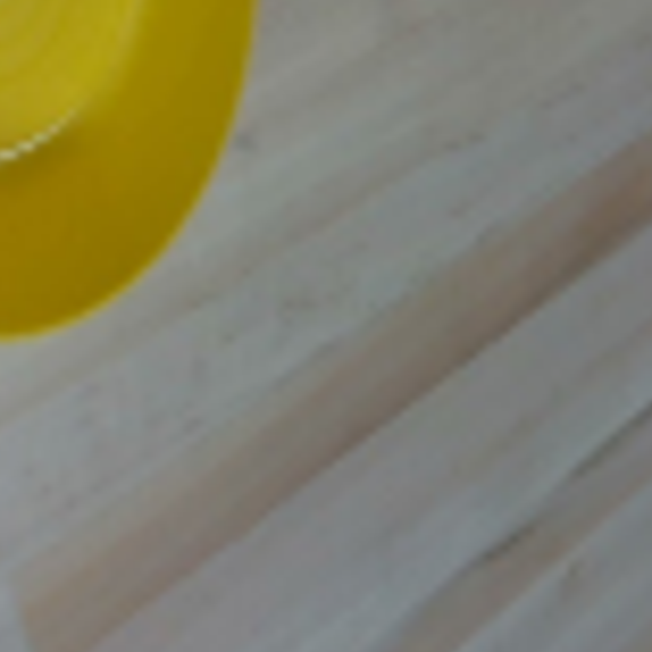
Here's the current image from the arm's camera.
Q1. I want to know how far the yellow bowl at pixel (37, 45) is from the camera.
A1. 28.7 cm.

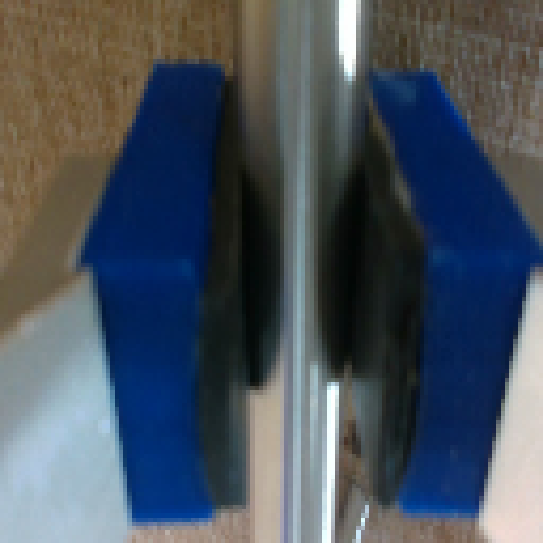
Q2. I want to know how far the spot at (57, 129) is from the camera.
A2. 18.9 cm.

